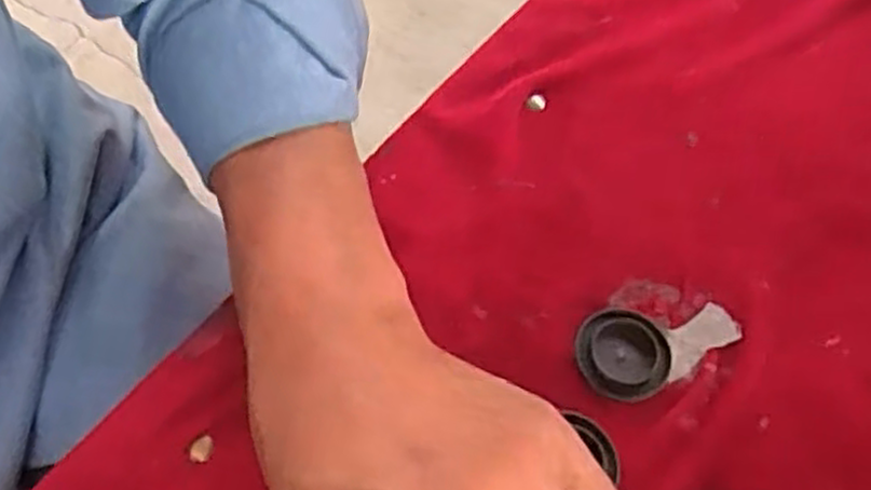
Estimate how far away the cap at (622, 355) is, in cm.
29.2
